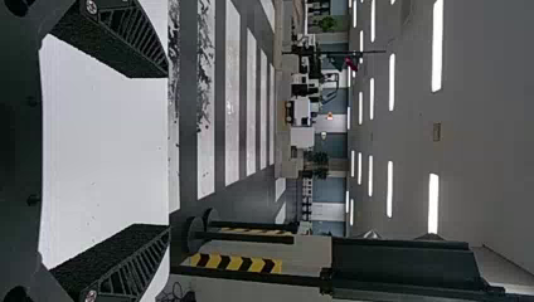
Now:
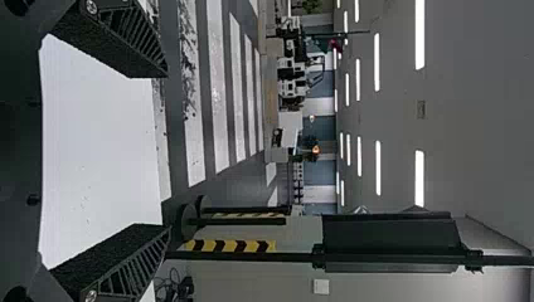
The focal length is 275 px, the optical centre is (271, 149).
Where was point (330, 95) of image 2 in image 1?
[343, 112]
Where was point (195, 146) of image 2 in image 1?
[206, 158]
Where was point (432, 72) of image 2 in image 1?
[447, 95]
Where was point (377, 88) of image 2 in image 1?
[391, 108]
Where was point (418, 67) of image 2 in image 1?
[434, 89]
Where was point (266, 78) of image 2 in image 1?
[280, 93]
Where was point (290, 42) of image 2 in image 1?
[305, 58]
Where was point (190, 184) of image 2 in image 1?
[199, 196]
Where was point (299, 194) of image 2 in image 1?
[307, 211]
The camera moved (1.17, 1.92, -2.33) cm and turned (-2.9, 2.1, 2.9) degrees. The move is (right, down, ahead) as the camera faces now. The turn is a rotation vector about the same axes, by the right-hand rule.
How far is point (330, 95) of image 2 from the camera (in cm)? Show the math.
In image 1: (343, 112)
Lens distortion: small
Corrected for the turn = (343, 112) rotated by (2.9, -2.1, -2.9) degrees = (331, 95)
Shift in x = 331 − 330 = 1 px, too small to triangulate
Depth by eye ≈ 1291.4 cm
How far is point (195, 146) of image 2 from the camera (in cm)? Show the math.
In image 1: (206, 158)
Lens distortion: small
Corrected for the turn = (206, 158) rotated by (2.9, -2.1, -2.9) degrees = (196, 148)
Shift in y = 148 − 146 = 2 px, too small to triangulate
Depth by eye ≈ 270.1 cm
